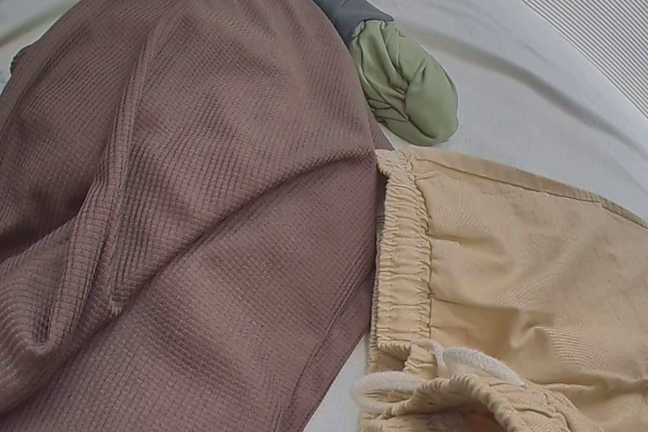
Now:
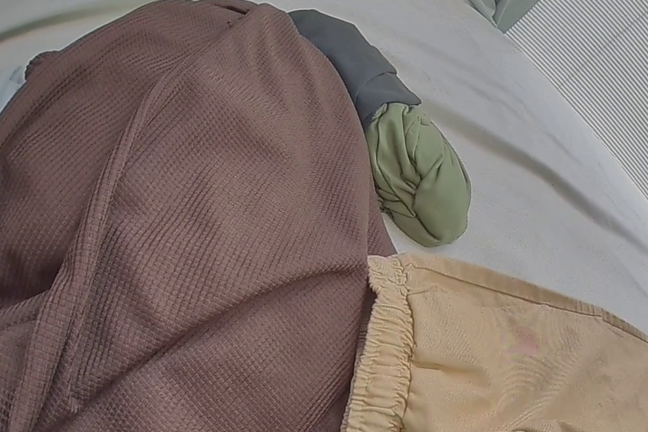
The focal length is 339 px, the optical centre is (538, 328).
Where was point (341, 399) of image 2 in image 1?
[369, 276]
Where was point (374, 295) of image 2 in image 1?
[385, 177]
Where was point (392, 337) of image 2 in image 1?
[408, 212]
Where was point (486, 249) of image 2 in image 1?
[479, 145]
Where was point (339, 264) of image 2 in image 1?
[350, 151]
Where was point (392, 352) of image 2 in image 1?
[410, 225]
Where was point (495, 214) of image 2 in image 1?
[482, 115]
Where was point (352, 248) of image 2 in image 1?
[359, 138]
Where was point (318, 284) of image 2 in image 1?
[333, 173]
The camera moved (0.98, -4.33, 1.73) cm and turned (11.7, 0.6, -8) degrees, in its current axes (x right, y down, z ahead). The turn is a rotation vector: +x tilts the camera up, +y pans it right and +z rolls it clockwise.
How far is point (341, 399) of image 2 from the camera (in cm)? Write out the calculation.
Match in image 1: (369, 276)
Lens distortion: too large to triangulate
Depth by eye ≈ 16.6 cm
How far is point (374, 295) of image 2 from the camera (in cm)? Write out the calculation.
Match in image 1: (385, 177)
Lens distortion: too large to triangulate
Depth by eye ≈ 18.3 cm
